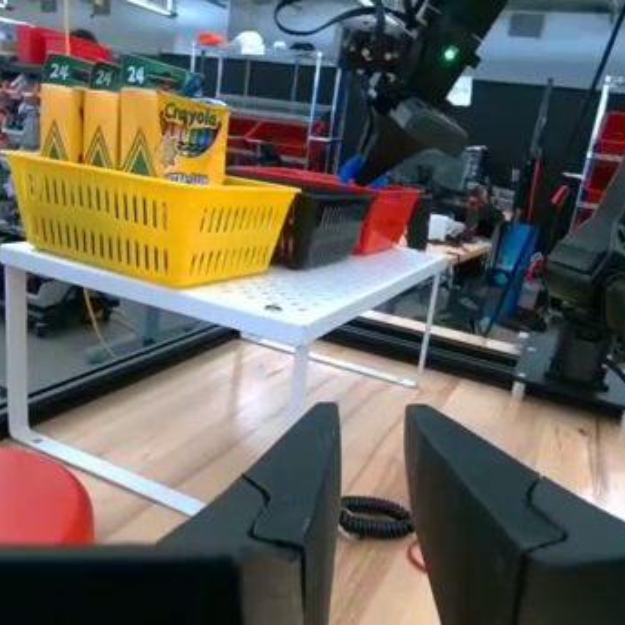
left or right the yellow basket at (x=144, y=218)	Left.
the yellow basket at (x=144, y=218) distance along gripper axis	22 centimetres.
